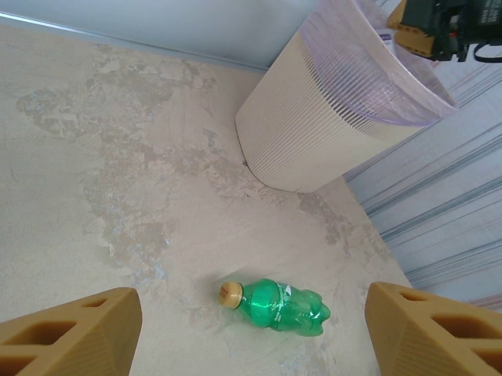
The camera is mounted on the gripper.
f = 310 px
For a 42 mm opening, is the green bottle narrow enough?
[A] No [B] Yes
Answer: [A]
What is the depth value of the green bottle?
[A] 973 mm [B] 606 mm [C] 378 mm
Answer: [C]
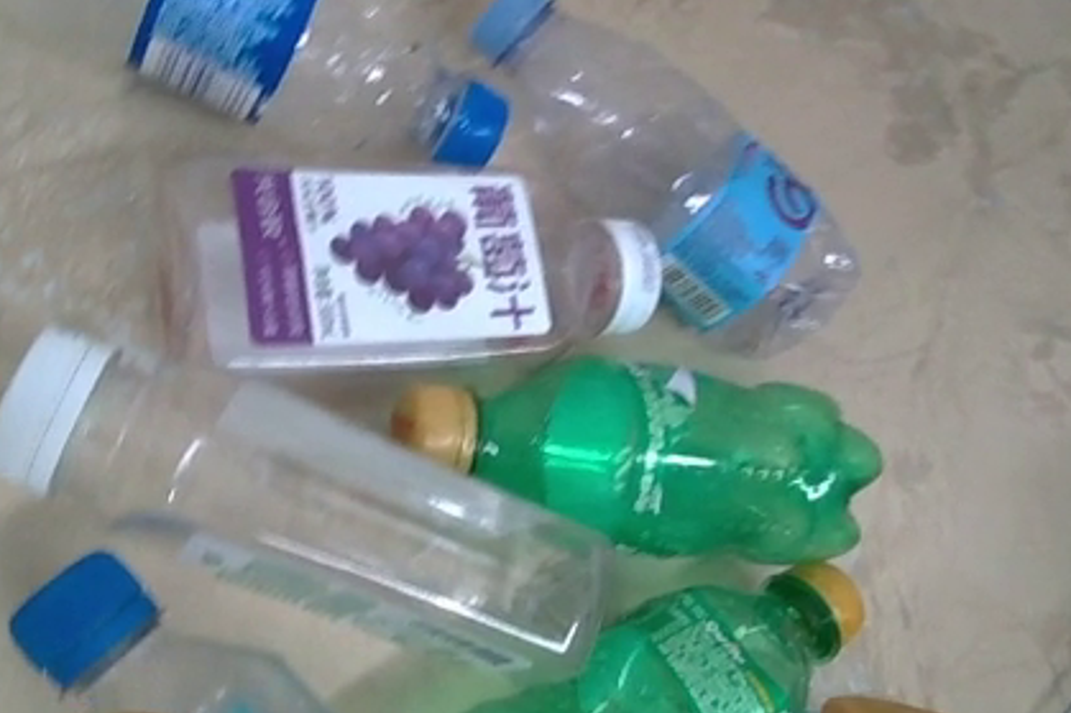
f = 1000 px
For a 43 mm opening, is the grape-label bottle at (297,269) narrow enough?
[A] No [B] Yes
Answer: [A]
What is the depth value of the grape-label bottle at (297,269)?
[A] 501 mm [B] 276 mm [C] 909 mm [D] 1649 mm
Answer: [B]
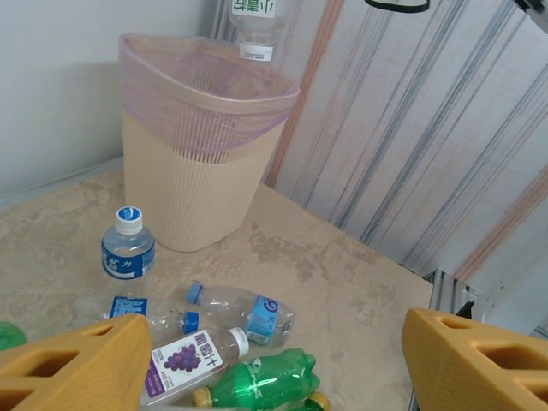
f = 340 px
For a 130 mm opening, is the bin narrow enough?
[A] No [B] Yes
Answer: [A]
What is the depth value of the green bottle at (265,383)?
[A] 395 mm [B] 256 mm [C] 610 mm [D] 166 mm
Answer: [A]
